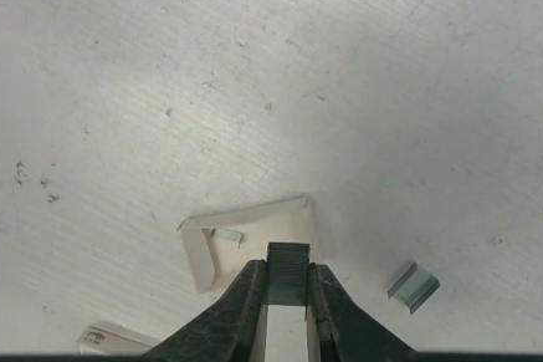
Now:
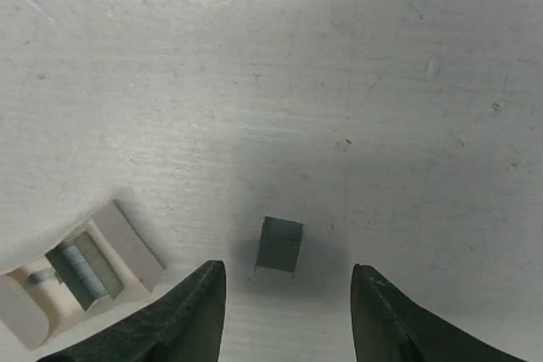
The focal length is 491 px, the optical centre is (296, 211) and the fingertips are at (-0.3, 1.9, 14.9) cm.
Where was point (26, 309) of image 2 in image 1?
[204, 256]
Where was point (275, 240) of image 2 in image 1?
[410, 281]
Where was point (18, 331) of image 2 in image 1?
[195, 273]
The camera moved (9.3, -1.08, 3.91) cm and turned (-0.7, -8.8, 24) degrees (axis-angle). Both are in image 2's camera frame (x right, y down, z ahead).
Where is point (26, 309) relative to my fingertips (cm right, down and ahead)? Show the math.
In image 1: (204, 256)
Lens distortion: small
With the camera's turn undone = (204, 256) rotated by (0.7, 8.8, -24) degrees = (303, 267)
Shift in x = 303 - 26 = 277 px
Pixels from centre = 303 - 296 = 7 px
Depth = (focal length * move right - pixels from centre * move ahead) / shift = (491 * 9.3 - 7 * 3.91) / 277 = (4566.3 - 27.37) / 277 = 4538.93 / 277 = 16.4 cm
Right of the camera = (x - centre x) * depth / focal length = (26 - 296) * 16.4 / 491 = -9.0 cm
Down from the camera = (y - centre y) * depth / focal length = (309 - 211) * 16.4 / 491 = 3.3 cm
From the fingertips = (right, down, depth) - fingertips = (-9.0, 3.3, 16.4) - (-0.3, 1.9, 14.9) = (-8.7, 1.4, 1.5) cm
Is that point where the fingertips would close? no
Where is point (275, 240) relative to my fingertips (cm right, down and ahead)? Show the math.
In image 1: (410, 281)
Lens distortion: small
With the camera's turn undone = (410, 281) rotated by (0.7, 8.8, -24) degrees = (510, 207)
Shift in x = 510 - 275 = 235 px
Pixels from centre = 510 - 296 = 214 px
Depth = (focal length * move right - pixels from centre * move ahead) / shift = (491 * 9.3 - 214 * 3.91) / 235 = (4566.3 - 836.74) / 235 = 3729.56 / 235 = 15.9 cm
Right of the camera = (x - centre x) * depth / focal length = (275 - 296) * 15.9 / 491 = -0.7 cm
Down from the camera = (y - centre y) * depth / focal length = (240 - 211) * 15.9 / 491 = 0.9 cm
From the fingertips = (right, down, depth) - fingertips = (-0.7, 0.9, 15.9) - (-0.3, 1.9, 14.9) = (-0.4, -1.0, 1.0) cm
Is that point where the fingertips would close? maybe
